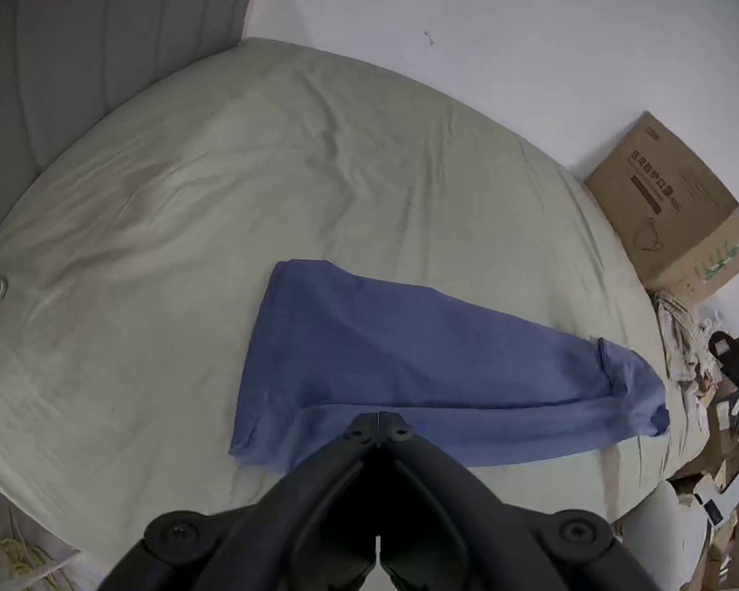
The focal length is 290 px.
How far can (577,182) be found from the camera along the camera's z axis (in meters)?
0.960

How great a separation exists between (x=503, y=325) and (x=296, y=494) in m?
0.301

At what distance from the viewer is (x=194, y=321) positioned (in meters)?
0.201

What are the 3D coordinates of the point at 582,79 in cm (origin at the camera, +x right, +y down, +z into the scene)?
(77.9, -80.2, 67.6)

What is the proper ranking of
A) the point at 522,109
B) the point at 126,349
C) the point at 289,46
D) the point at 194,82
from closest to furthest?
1. the point at 126,349
2. the point at 194,82
3. the point at 289,46
4. the point at 522,109

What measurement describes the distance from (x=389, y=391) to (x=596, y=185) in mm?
1378

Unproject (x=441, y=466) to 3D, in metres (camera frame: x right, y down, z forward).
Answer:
(0.020, 0.047, 0.070)

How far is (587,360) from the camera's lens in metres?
0.332

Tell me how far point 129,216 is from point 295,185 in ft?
0.623

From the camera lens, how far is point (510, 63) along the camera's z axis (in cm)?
70.7

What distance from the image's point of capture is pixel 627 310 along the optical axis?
0.523 metres

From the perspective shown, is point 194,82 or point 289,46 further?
point 289,46

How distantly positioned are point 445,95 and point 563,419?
1.000 metres

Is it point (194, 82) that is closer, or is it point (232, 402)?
point (232, 402)

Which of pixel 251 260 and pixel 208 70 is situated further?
pixel 208 70

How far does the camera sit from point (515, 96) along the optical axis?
0.806 meters

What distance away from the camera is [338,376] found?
0.216m

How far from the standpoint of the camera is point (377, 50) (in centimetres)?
72.8

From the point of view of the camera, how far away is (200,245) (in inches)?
9.31

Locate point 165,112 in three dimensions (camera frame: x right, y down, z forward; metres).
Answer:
(-0.321, -0.286, 0.322)

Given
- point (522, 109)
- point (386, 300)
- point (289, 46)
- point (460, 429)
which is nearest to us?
point (460, 429)

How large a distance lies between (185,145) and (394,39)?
2.644ft

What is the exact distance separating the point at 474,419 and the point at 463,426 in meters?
0.014
